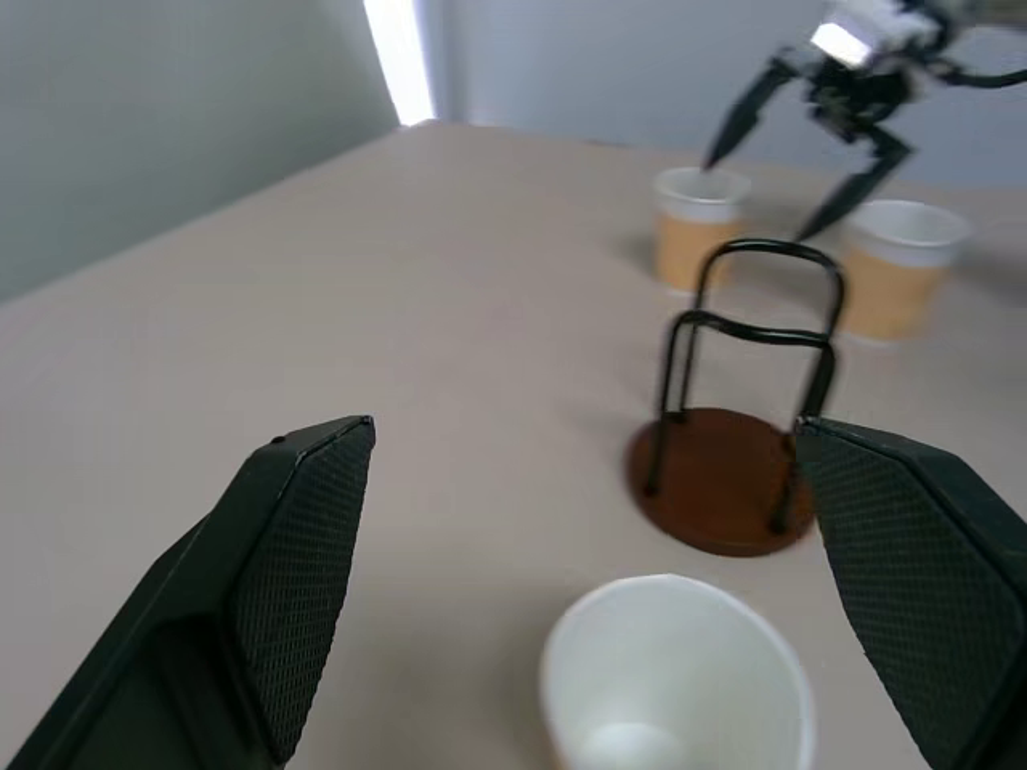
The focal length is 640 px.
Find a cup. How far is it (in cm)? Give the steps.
Position in the image: (697, 201)
Edge pixels: (658, 231), (740, 231)
Apparent span = 740 - 658 = 82 px
Actual span ≈ 5.8 cm
Distance from the camera = focal length · actual span / apparent span = 640 · 5.8 / 82 = 45.3 cm
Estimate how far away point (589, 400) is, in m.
0.37
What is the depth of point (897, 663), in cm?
7.6
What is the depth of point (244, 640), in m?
0.06
